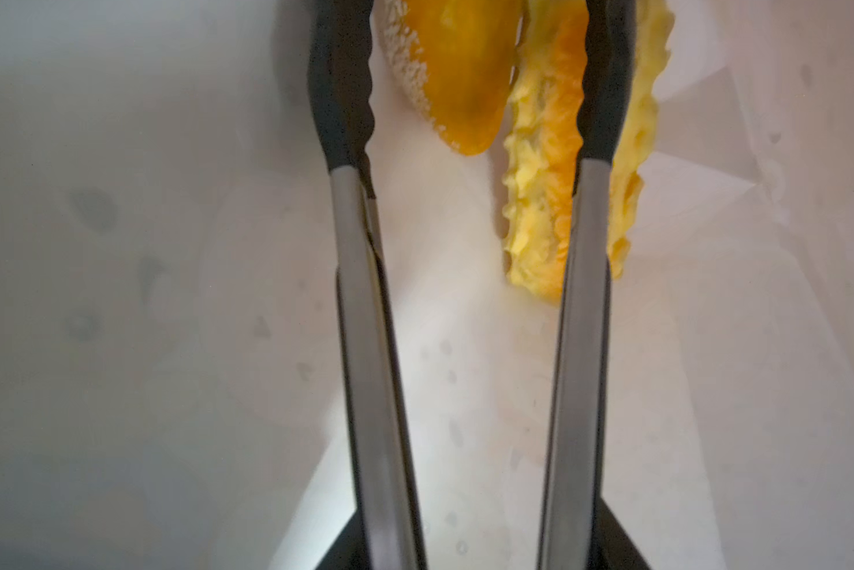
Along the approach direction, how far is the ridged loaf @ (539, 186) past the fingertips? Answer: It's 11.1 cm.
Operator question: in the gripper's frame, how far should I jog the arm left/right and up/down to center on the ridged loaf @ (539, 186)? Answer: Move 2.7 cm to the right and 4.8 cm up.
